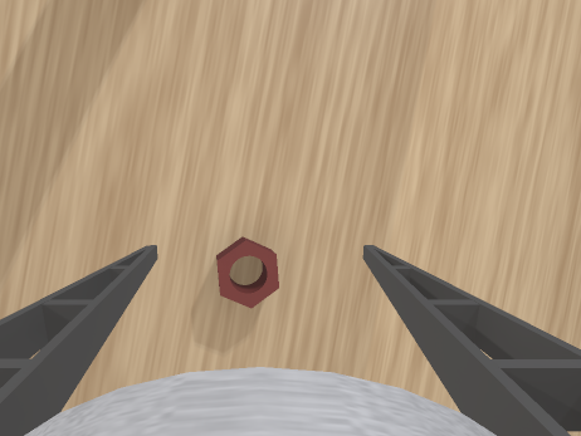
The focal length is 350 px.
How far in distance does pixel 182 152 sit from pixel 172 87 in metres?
0.044

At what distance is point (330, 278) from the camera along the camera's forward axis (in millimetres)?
258

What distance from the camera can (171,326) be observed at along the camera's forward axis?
23.4 cm

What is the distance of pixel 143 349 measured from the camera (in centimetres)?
23.1

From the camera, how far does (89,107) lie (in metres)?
0.212

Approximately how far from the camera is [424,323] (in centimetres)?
9.9

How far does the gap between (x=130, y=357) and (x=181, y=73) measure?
194mm

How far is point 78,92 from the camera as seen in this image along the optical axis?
20.9 centimetres

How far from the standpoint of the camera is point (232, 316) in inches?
9.59

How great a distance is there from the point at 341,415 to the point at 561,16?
37.4 centimetres

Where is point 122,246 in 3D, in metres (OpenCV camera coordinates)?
(-0.111, 0.019, 0.223)

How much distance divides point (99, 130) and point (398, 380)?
0.914 feet

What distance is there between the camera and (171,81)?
0.222m

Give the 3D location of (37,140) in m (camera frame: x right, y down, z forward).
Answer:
(-0.160, -0.049, 0.206)
